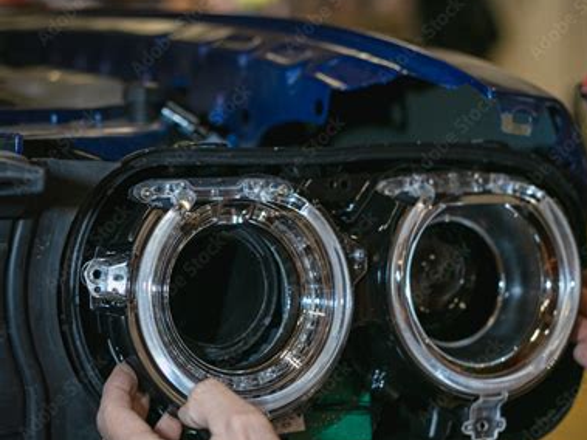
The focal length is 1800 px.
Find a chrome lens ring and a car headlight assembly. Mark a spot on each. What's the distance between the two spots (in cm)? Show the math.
Chrome lens ring: at (545, 290), depth ~ 132.4 cm
Car headlight assembly: at (335, 287), depth ~ 121.7 cm
Offset in the image plane ~ 15.3 cm
Depth offset = 132.4 - 121.7 = 10.7 cm
Total distance = sqrt(offset in the image plane**2 + depth offset**2) = sqrt(15.3**2 + 10.7**2) = 18.7 cm
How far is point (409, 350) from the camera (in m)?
1.238
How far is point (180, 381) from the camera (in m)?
1.152
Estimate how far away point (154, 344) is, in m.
1.146
